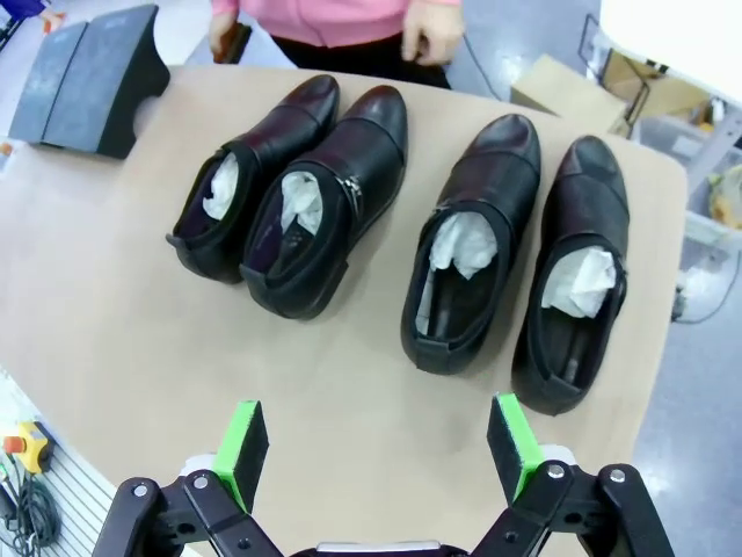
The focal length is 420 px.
How wide is the shoes where the fingers would close on it?
A) 10 centimeters B) 6 centimeters C) 3 centimeters
A
What distance is the shoes from the camera at?
A) 64 centimeters B) 119 centimeters C) 34 centimeters D) 220 centimeters
C
